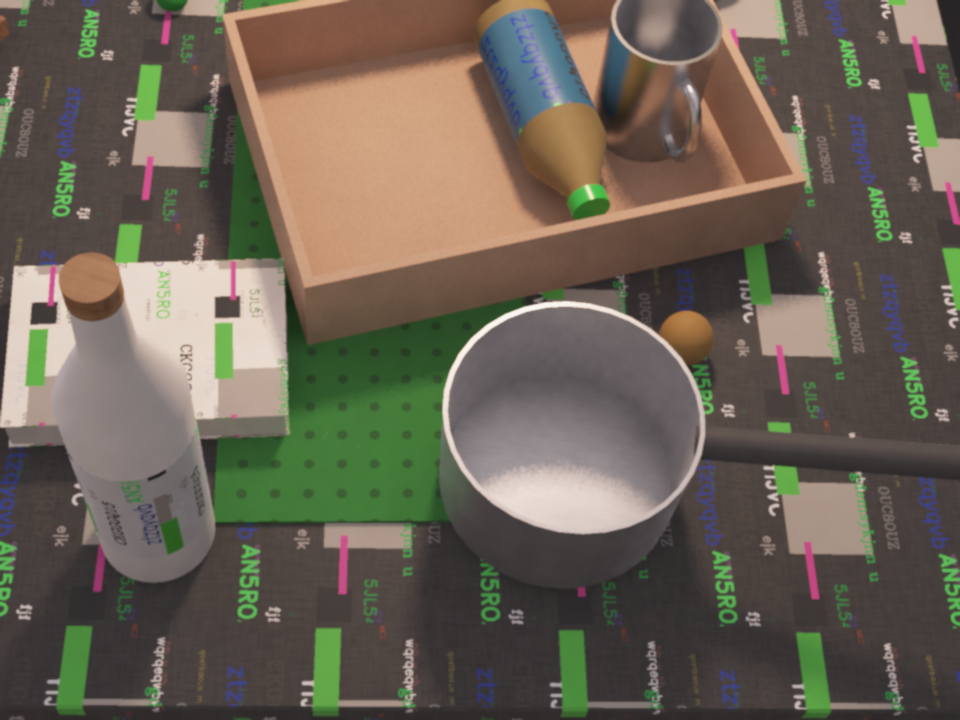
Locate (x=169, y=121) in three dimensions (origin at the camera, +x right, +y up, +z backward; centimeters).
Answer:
(-24.7, 19.0, -116.4)

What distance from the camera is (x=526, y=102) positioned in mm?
1120

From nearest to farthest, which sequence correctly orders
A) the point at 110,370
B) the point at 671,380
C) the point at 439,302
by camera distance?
the point at 110,370 < the point at 671,380 < the point at 439,302

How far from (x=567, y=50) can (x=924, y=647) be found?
522 mm

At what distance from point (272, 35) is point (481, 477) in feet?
1.300

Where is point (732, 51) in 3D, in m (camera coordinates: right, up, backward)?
(0.197, 0.241, -1.143)

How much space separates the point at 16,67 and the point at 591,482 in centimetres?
57.7

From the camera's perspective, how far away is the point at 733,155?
117.9cm

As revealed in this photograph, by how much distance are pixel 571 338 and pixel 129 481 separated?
332mm

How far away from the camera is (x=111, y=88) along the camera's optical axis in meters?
1.177

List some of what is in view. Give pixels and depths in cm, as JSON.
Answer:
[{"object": "ball", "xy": [688, 336], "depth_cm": 105.2}, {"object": "bottle", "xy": [130, 431], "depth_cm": 79.7}]

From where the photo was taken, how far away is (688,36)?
114.9cm

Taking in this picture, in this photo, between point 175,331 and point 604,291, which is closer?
point 175,331

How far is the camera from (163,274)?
1052 millimetres

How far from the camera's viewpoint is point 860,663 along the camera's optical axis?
97.3 cm

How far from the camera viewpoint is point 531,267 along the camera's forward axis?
106.8cm

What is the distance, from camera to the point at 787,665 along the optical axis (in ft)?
3.179

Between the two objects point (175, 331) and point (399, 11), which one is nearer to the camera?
point (175, 331)
